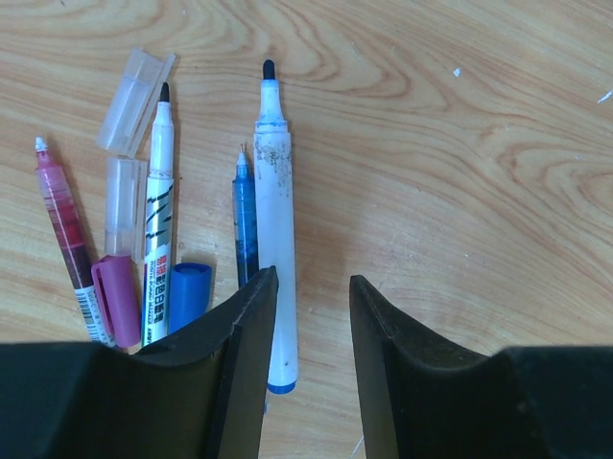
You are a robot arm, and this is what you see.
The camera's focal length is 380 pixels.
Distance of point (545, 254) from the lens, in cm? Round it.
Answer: Point (545, 254) sits about 17 cm away.
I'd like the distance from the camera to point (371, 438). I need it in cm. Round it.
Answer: It's about 9 cm away.
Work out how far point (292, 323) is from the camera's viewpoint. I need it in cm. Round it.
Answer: About 14 cm from the camera.
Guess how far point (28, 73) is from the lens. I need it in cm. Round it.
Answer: 15 cm, roughly.
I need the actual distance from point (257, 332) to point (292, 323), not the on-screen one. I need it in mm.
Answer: ~40 mm
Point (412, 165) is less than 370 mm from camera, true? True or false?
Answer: True
